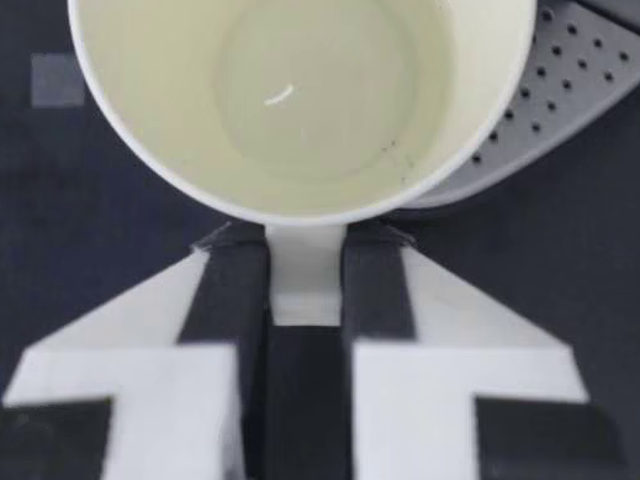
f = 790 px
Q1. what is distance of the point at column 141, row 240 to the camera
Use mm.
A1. 278

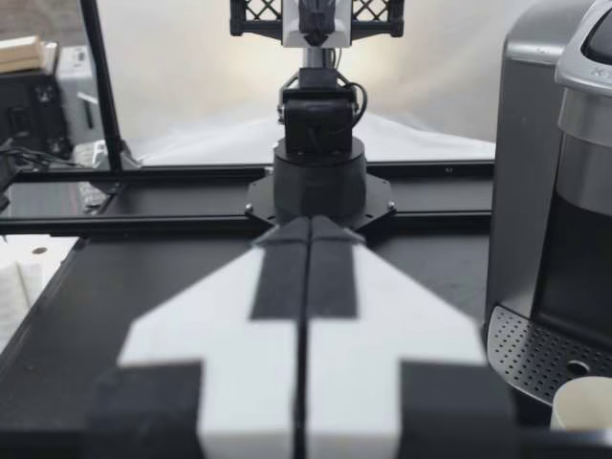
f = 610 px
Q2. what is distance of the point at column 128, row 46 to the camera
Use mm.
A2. 1006

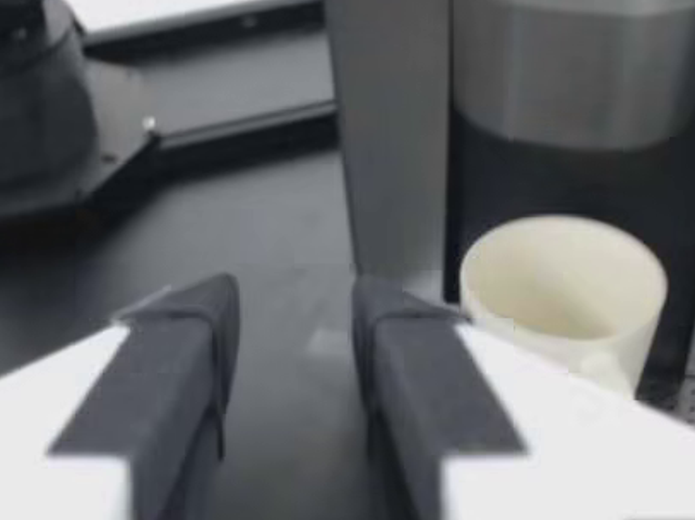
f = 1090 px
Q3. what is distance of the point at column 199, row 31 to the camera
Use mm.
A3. 866

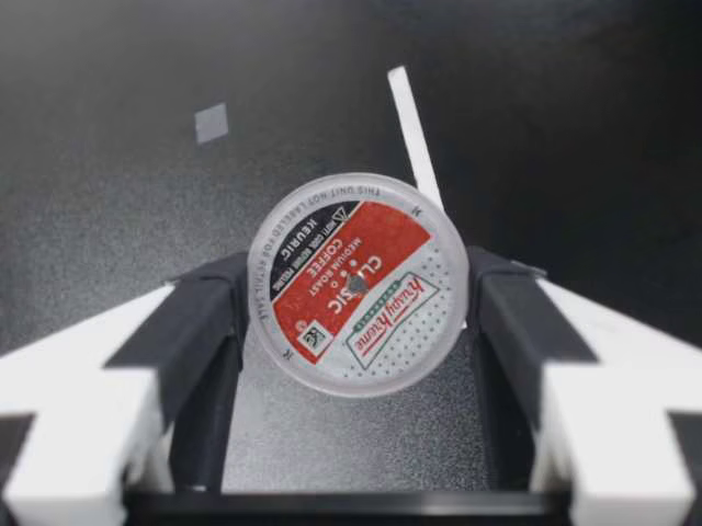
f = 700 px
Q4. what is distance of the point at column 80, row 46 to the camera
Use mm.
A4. 462

